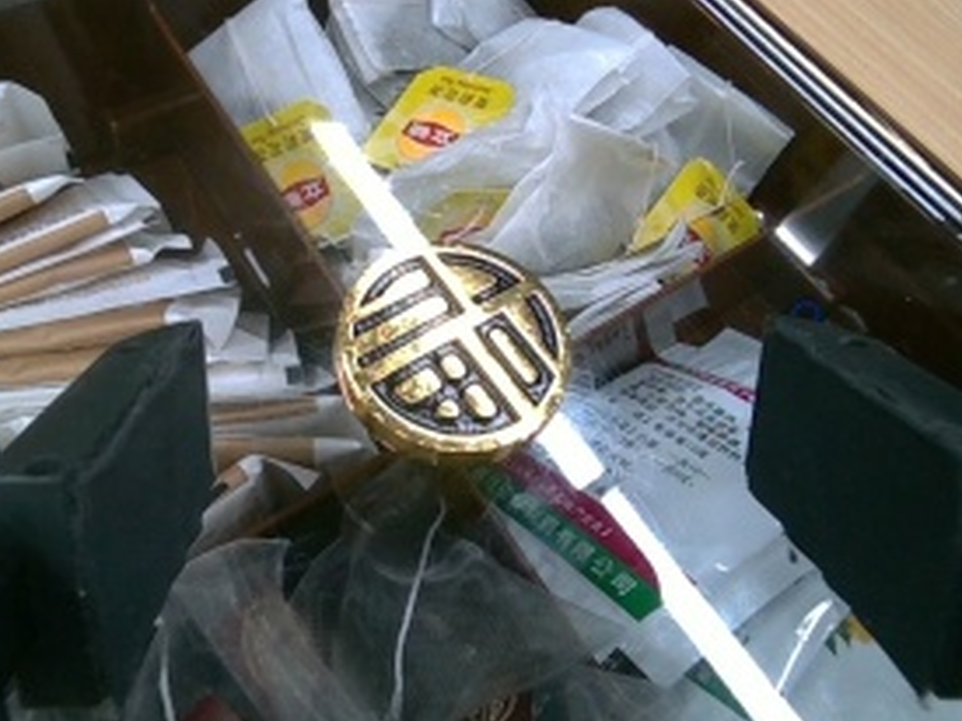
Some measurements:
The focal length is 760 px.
Prompt: How far back from the lens is the round gold knob seen at column 456, row 351? Give it in inches. A rough figure will do. Say it as you would aloud.
Response: Four inches

Prompt: Compared to 0.59 inches, is the round gold knob seen at column 456, row 351 wider?
Response: Yes

